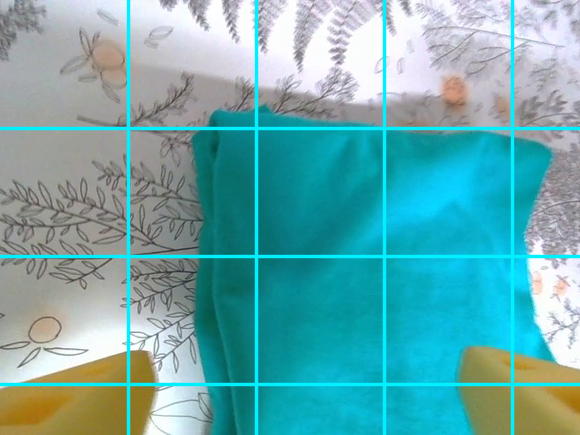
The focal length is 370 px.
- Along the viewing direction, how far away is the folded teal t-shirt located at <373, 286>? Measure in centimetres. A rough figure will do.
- 13 cm
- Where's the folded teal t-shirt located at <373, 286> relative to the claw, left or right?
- Right
